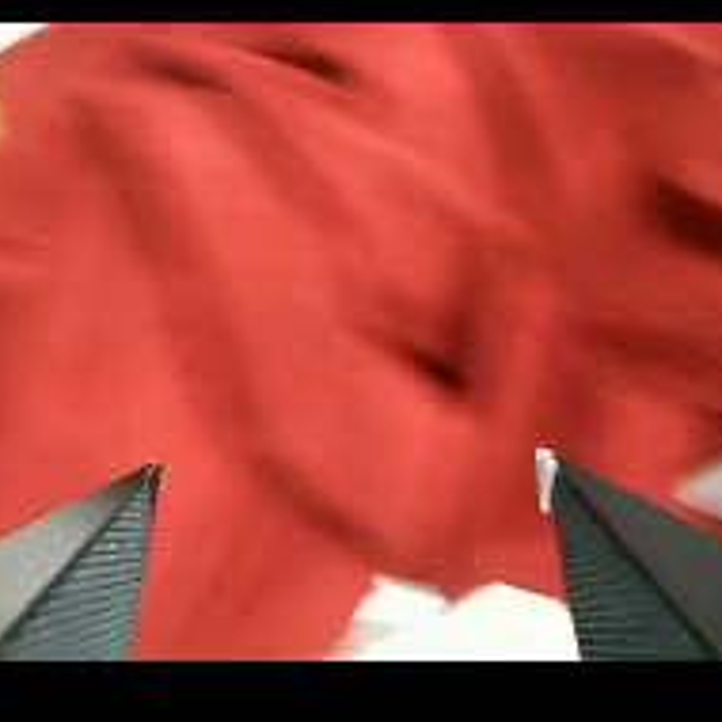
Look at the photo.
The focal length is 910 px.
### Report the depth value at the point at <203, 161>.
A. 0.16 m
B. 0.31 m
B.

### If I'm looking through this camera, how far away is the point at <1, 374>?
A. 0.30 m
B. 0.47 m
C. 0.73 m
A.

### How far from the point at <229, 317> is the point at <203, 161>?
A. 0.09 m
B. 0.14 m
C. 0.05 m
C.

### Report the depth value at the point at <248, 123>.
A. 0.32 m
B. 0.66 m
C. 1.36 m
A.

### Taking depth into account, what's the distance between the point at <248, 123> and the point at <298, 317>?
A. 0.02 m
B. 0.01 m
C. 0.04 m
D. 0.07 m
D.

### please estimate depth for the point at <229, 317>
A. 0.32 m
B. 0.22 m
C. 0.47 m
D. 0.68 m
A.

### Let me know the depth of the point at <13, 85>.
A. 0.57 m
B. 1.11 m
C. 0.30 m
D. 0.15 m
C.

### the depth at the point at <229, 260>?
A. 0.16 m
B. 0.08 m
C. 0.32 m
C.

